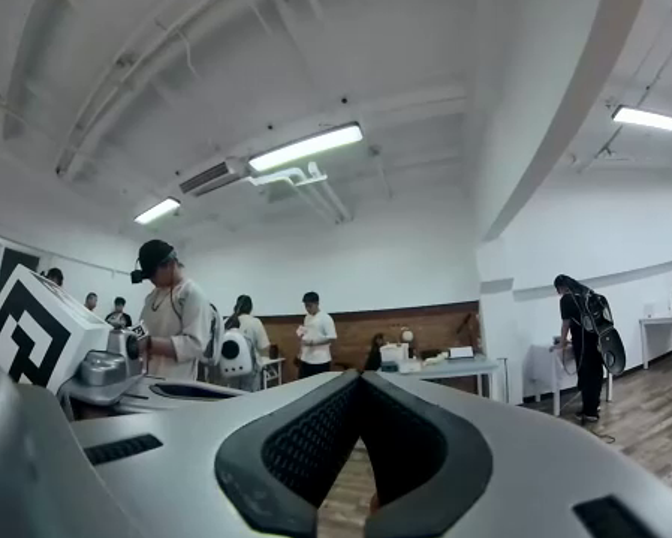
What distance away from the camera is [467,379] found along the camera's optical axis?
2433mm

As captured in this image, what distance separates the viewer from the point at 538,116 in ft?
2.594

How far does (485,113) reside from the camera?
1.387m

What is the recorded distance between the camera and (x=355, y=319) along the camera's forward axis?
119.52 inches

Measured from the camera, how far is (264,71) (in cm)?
155.1

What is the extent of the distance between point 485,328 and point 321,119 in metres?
2.985

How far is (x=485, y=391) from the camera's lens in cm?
228.0

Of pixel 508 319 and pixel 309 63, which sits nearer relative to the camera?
pixel 309 63

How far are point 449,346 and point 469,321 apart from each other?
16.06 inches

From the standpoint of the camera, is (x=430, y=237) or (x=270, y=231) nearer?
(x=430, y=237)

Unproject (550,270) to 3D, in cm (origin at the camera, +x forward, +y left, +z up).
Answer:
(213.3, -269.2, -4.3)

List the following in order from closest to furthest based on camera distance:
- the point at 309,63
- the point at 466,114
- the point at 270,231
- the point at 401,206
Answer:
1. the point at 309,63
2. the point at 466,114
3. the point at 401,206
4. the point at 270,231

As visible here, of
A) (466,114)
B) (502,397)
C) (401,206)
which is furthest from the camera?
(401,206)

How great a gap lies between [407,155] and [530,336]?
276.3cm

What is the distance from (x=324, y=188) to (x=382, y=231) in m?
1.039

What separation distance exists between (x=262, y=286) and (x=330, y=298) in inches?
45.17

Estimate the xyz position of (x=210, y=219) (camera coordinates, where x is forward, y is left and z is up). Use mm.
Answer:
(3681, 2209, 842)

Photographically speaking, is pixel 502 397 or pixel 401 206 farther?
pixel 401 206

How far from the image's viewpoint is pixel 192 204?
2.983 meters

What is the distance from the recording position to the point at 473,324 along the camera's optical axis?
2492 mm

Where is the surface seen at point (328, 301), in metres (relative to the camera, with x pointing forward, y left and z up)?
(3.097, 0.106, -0.455)

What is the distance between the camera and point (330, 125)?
82.93 inches

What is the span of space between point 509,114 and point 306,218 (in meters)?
2.890
